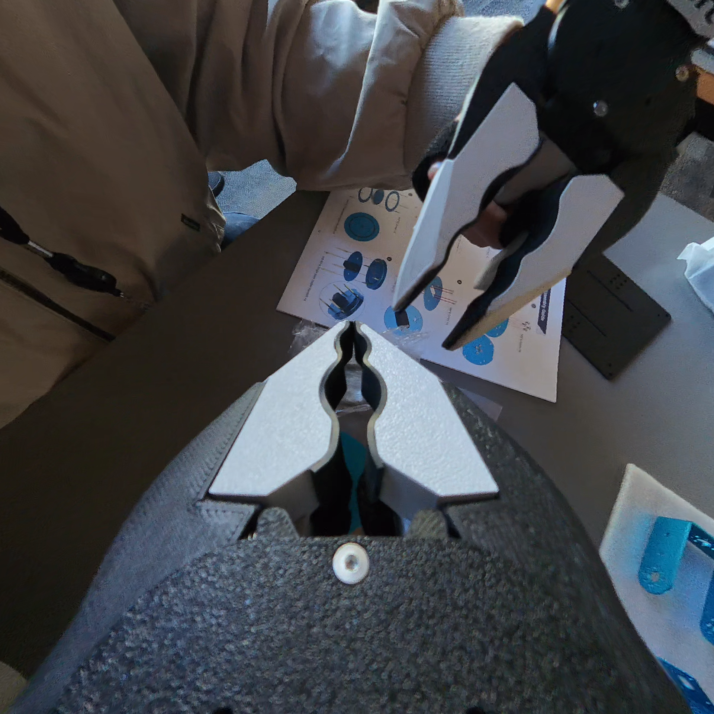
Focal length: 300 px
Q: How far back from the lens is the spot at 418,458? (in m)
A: 0.072 m
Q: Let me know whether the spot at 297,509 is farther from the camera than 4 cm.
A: yes
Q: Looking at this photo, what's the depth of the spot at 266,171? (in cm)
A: 132.2 cm
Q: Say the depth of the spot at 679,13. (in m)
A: 0.122 m
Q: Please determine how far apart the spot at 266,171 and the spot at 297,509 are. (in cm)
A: 156.4 cm
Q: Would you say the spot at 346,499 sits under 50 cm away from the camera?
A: yes
